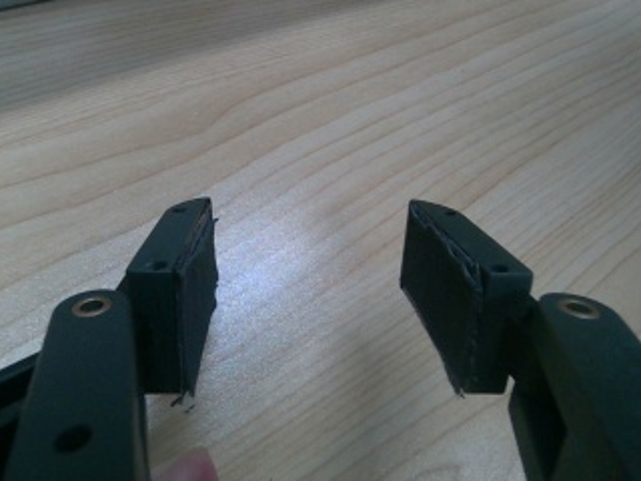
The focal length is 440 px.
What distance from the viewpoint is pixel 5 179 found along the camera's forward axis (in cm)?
11.4

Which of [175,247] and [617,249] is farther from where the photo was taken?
[617,249]

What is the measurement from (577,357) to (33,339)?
0.363 ft

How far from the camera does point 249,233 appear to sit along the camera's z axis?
0.422 ft

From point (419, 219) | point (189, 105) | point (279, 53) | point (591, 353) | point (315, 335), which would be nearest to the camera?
point (591, 353)

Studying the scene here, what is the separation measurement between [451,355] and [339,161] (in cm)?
8.4

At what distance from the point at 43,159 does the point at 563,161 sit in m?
0.192

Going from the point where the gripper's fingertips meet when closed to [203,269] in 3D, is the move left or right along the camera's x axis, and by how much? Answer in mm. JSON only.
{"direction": "left", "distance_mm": 20}

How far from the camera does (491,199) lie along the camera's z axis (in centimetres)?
16.4

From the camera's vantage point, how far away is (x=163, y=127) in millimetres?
137

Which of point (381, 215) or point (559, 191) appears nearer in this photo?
point (381, 215)

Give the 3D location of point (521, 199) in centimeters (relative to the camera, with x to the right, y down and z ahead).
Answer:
(7.4, -1.5, 16.8)

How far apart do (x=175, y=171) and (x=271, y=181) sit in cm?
3.0

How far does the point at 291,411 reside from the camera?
109mm

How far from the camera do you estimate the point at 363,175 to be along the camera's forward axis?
0.152 m

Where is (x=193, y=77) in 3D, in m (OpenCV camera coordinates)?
(-0.045, -0.058, 0.151)

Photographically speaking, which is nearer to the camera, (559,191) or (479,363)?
(479,363)

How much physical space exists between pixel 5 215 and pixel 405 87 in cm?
15.0

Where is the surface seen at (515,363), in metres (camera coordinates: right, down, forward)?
(0.034, 0.022, 0.080)

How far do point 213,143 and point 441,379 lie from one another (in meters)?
0.100

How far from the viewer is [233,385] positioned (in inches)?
4.23

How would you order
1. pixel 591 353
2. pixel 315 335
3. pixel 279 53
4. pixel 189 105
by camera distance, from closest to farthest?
pixel 591 353 < pixel 315 335 < pixel 189 105 < pixel 279 53

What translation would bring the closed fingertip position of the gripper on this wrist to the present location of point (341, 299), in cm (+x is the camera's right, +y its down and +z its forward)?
(1.1, 2.2, 2.0)

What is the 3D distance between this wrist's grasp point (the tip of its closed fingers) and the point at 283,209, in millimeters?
30

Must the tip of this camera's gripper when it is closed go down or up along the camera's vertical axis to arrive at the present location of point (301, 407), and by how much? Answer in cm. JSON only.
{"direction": "down", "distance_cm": 4.7}

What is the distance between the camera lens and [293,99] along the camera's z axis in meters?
0.160

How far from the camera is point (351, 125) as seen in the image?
162mm
